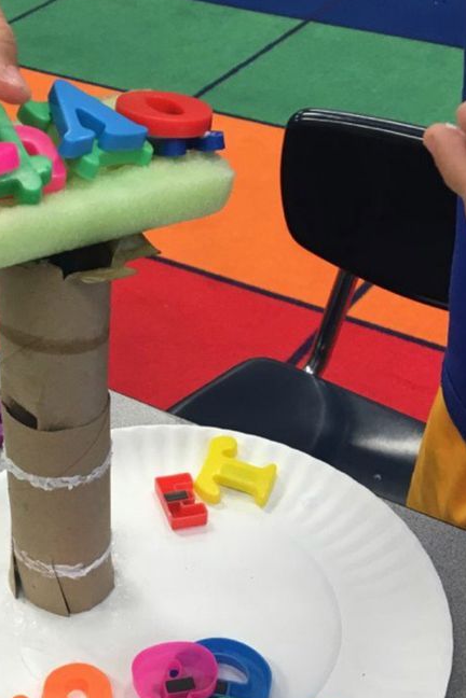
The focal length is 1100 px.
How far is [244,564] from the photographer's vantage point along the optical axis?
0.67 meters

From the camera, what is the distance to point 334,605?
0.65 metres

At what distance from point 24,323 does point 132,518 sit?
0.63 feet

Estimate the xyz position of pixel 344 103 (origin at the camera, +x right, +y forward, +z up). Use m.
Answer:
(0.24, 2.37, 0.52)

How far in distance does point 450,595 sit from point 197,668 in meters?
0.17

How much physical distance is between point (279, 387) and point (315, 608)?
0.48 m

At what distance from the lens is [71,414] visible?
587mm

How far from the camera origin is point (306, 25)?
2.78m

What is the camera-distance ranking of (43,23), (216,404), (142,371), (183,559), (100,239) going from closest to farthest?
(100,239), (183,559), (216,404), (142,371), (43,23)

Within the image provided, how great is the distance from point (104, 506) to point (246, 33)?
226 centimetres

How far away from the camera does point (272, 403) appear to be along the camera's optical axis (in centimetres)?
109

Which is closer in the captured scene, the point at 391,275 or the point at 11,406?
the point at 11,406

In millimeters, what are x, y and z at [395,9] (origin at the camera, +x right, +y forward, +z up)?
(420, 2894, 883)

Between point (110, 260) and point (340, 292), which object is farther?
point (340, 292)

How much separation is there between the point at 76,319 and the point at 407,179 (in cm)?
55

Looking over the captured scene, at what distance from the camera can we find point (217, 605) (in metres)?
0.64

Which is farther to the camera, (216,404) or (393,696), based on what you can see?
(216,404)

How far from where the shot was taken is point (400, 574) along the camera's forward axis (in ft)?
2.15

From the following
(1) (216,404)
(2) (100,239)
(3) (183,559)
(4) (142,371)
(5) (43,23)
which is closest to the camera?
(2) (100,239)

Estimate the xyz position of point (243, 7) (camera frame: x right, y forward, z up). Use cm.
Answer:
(3, 289, 89)

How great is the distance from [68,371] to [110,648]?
161 millimetres

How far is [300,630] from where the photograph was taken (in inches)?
24.8

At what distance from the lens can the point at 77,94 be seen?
56 cm
